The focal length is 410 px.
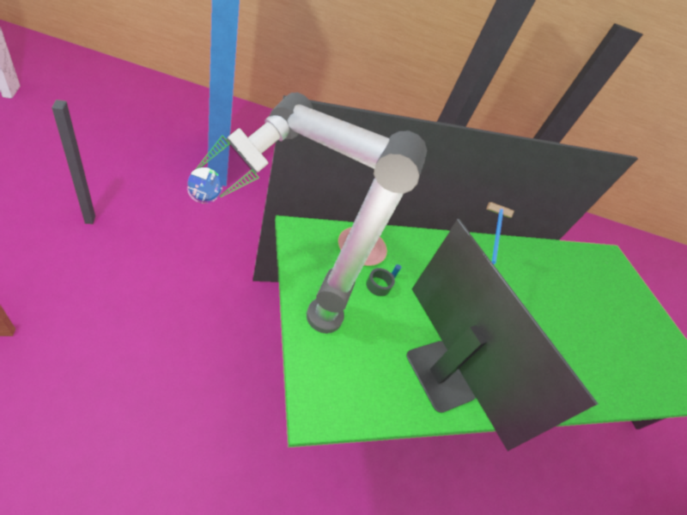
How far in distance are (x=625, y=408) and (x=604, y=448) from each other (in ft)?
3.58

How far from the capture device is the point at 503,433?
3.707 ft

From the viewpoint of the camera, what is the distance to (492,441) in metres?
2.15

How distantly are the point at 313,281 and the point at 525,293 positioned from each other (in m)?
0.90

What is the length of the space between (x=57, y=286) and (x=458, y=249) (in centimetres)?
198.6

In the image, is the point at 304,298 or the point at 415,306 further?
the point at 415,306

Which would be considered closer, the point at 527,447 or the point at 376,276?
the point at 376,276

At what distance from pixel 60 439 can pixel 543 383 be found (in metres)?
1.81

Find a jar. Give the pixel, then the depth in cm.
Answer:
(204, 185), 106.5 cm

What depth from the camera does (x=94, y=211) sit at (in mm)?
2357

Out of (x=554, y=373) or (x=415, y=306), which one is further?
(x=415, y=306)

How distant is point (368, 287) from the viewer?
1.50m

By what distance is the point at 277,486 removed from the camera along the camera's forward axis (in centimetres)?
176.0

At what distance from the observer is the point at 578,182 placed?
2141mm

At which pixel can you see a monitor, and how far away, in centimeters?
(489, 347), 112.8 centimeters

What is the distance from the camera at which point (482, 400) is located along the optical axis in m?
1.19

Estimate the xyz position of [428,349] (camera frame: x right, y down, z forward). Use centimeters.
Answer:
(28.7, 31.3, 139.2)

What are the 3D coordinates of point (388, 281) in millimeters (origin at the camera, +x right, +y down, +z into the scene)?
(168, 88, 1531)

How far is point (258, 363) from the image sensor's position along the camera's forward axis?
6.853 feet
